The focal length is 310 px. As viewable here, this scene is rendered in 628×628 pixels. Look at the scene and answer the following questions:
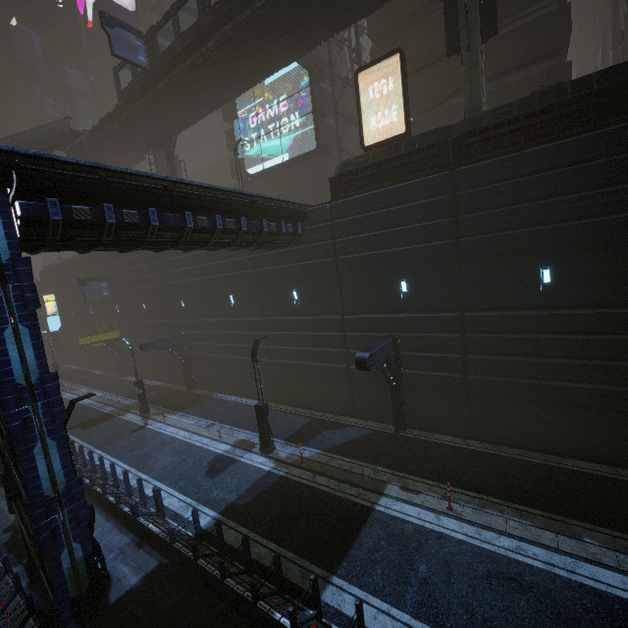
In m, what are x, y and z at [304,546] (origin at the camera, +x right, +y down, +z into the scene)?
(-0.29, 7.32, 9.91)

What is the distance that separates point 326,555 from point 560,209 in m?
14.0

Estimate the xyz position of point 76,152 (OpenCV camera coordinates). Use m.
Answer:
(-24.11, -16.35, 31.81)

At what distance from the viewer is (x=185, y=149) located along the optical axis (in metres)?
44.7

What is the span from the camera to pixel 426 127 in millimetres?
22812

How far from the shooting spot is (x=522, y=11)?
1978cm

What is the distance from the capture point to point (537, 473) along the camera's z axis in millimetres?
11820

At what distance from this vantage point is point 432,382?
1493 centimetres

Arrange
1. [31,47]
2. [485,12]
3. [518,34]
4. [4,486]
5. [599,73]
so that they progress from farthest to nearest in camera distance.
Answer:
[31,47] > [518,34] > [485,12] > [599,73] > [4,486]

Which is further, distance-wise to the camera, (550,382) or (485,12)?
(485,12)

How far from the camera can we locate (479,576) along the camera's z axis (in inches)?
328

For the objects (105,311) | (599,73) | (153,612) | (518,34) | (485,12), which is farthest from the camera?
(105,311)

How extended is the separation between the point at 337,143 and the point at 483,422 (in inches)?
966

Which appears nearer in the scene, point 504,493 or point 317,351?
point 504,493

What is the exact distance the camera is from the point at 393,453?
46.3ft

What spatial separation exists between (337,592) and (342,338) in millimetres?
10914

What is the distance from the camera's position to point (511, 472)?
1203 centimetres

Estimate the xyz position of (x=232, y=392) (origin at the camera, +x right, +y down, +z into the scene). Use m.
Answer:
(-6.30, 5.99, 24.12)

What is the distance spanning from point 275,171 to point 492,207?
25424 millimetres

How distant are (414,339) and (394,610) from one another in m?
9.94

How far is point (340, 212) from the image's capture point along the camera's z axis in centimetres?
1609

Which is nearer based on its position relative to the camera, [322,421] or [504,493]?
[504,493]

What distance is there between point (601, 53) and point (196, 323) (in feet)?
176
